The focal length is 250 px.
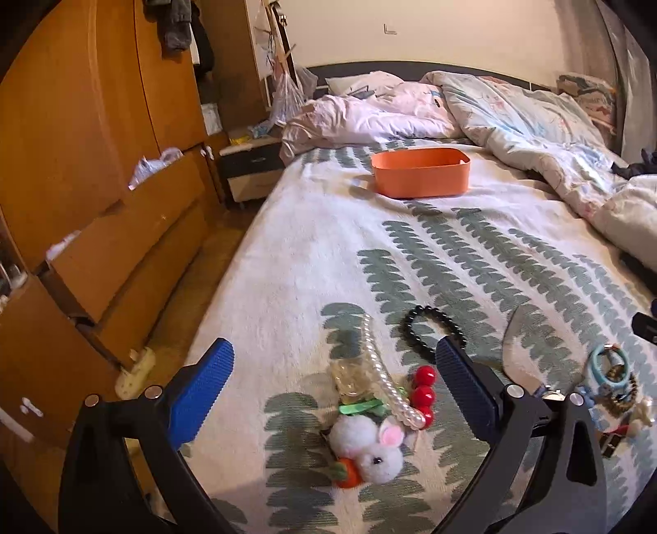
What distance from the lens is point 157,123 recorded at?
85.8 centimetres

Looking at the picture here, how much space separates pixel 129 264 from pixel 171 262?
270mm

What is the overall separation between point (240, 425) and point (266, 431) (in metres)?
0.024

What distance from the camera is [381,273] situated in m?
0.308

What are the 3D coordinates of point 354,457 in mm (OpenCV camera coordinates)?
(15, 117, 124)

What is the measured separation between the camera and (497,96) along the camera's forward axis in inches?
31.96

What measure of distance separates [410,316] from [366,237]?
0.157 m

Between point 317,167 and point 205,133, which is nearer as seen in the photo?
point 317,167

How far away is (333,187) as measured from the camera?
53.0cm

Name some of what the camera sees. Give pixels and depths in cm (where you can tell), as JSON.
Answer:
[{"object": "white bunny pompom", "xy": [374, 449], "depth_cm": 12.5}, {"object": "black bead bracelet", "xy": [433, 329]}, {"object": "nightstand", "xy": [251, 169], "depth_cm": 143.2}, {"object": "pearl hair clip", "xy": [380, 370], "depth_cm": 17.2}]

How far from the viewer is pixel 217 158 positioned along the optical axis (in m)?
1.409

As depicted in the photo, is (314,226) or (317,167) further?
(317,167)

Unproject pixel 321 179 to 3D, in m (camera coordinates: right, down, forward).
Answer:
(-0.021, -0.213, 0.585)

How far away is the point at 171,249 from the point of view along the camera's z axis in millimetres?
872

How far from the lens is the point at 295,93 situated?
1.119 meters

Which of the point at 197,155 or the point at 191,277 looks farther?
the point at 197,155

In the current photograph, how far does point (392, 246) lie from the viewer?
1.153 ft

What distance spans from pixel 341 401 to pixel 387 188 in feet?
1.294
